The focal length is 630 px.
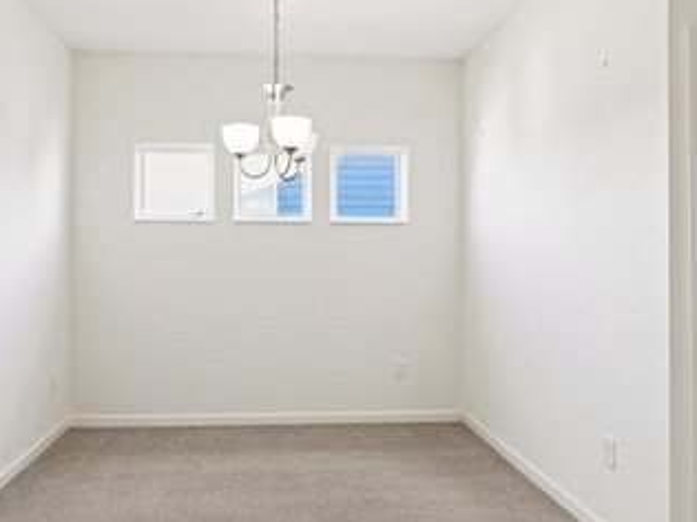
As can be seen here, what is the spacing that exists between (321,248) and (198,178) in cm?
114

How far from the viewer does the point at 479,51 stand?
4.78 m

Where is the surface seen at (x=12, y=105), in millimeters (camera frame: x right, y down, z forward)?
(-1976, -911, 3600)

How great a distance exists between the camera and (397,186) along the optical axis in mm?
5218

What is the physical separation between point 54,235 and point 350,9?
2.55 metres

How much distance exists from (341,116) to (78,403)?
10.0 feet

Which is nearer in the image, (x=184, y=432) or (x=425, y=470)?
(x=425, y=470)

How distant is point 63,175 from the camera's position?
455cm

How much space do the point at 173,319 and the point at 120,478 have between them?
1.46 metres

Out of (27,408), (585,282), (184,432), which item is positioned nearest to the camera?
(585,282)

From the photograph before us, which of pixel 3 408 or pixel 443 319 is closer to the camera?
pixel 3 408

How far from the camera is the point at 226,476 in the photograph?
372 centimetres

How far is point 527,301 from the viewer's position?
392 cm

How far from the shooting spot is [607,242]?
2.99 meters

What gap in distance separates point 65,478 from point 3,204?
164 cm

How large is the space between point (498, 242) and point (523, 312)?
616mm

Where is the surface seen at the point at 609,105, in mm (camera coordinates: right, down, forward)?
(1182, -708, 2970)

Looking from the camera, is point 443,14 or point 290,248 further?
point 290,248

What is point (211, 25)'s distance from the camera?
13.8ft

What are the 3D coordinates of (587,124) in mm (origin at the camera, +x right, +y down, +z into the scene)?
(1162, -663, 3182)

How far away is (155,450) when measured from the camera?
422cm

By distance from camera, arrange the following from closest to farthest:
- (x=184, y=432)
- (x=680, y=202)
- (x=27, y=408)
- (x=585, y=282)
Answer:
1. (x=680, y=202)
2. (x=585, y=282)
3. (x=27, y=408)
4. (x=184, y=432)

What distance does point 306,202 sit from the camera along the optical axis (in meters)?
5.05
